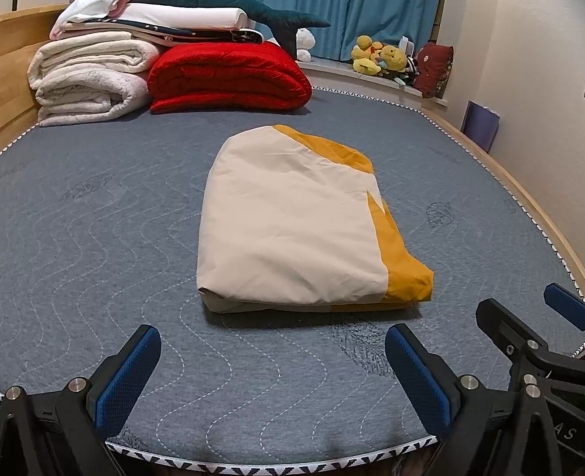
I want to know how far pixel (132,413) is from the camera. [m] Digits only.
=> 0.190
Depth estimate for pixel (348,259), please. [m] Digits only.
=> 0.293
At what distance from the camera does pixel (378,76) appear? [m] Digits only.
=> 1.277
